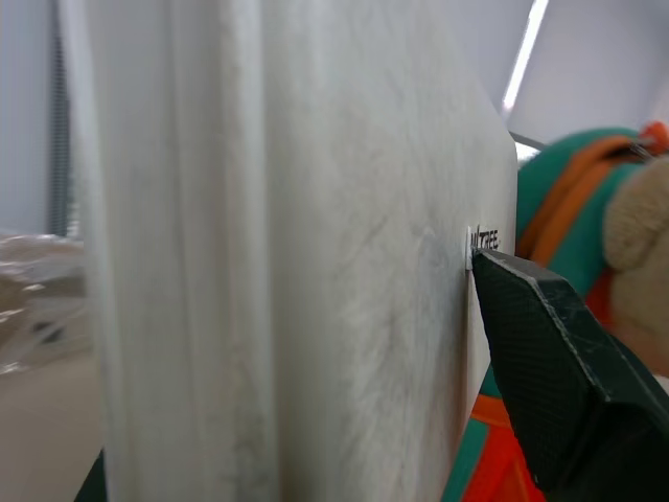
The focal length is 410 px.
how far away is the spot at pixel 402,314 from the camera in this shot
About 0.064 m

If I'm looking through this camera, how far away is the box near 294,261?
About 0.050 m

Ranking the spot at pixel 44,310 and the spot at pixel 447,115 by distance from the camera, which comes out farther?
The spot at pixel 44,310

How far from the camera would you say the spot at pixel 52,339 is?
About 0.358 m

Depth estimate for the spot at pixel 49,153, please.
About 0.713 m

Which is the closer of the two, the spot at pixel 479,287 or the spot at pixel 233,159?
The spot at pixel 233,159

